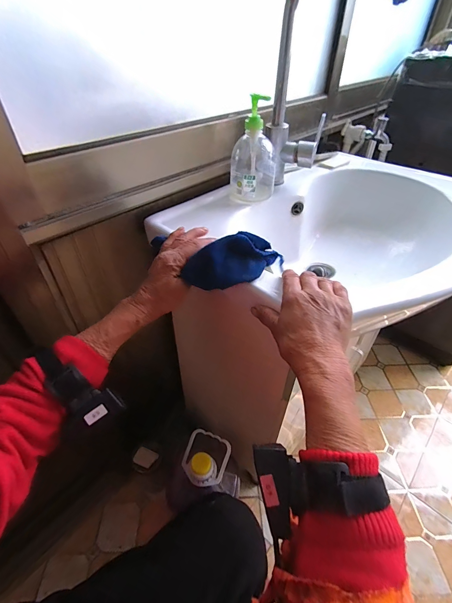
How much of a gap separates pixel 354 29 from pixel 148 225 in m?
0.841

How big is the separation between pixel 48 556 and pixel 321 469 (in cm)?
70.7

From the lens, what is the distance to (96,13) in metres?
0.332

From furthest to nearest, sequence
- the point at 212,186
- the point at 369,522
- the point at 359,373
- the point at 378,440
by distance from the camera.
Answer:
the point at 359,373 → the point at 378,440 → the point at 212,186 → the point at 369,522

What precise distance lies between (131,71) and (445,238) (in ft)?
1.889

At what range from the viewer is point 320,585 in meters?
0.206

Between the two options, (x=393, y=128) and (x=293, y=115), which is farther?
(x=393, y=128)

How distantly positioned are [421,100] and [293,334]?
742 mm

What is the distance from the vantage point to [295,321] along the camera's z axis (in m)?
0.308

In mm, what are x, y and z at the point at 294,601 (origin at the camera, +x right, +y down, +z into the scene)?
(49, 218, 216)

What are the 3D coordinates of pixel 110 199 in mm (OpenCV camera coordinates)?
(-163, -144, 421)

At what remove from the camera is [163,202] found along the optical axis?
0.503 m

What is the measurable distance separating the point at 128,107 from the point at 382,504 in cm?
50.7

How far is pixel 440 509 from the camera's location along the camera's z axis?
696 mm

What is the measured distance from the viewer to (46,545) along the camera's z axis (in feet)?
2.043

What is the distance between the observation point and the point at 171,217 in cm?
49.8

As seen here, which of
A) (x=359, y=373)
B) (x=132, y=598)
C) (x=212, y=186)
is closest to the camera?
(x=132, y=598)

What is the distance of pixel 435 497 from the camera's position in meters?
0.713

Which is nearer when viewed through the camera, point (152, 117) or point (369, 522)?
point (369, 522)

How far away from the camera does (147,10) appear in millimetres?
372

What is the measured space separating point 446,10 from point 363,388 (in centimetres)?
107.3

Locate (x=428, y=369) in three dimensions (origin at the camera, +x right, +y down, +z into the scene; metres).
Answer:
(0.661, 0.222, 0.972)

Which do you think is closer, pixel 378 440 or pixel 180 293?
pixel 180 293
